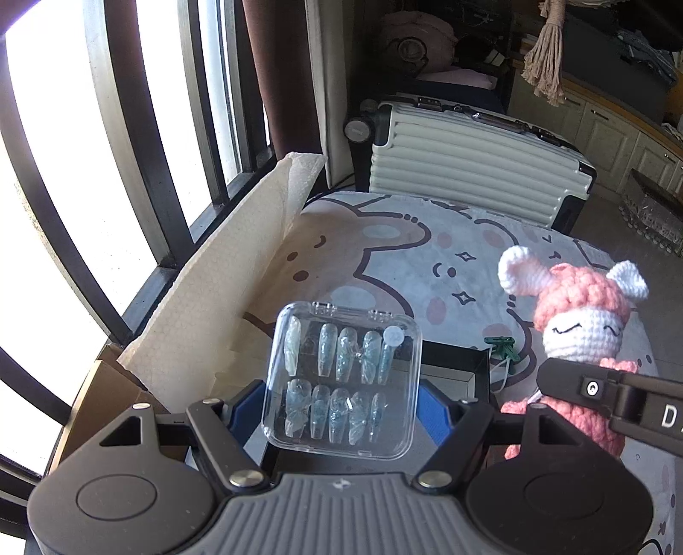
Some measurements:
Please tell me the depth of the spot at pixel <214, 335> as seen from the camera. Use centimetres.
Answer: 33.5
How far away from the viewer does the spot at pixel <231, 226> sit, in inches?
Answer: 13.3
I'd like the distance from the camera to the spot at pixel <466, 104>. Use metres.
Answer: 0.576
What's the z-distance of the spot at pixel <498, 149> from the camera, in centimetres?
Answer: 47.7
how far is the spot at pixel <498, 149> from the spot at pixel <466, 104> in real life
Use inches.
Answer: 8.2
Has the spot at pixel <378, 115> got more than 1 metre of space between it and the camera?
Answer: No
